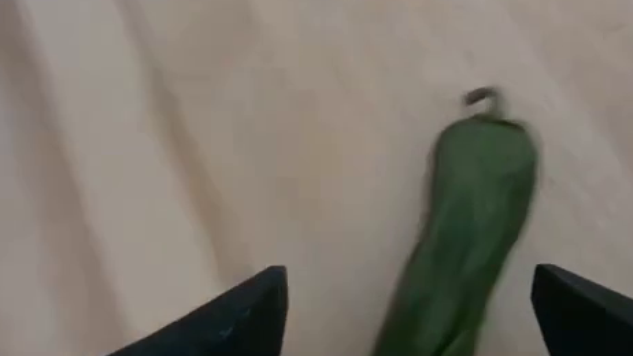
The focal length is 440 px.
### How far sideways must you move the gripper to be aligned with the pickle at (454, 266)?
Right by 1.5 cm.

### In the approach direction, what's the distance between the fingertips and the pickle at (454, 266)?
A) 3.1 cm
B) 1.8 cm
B

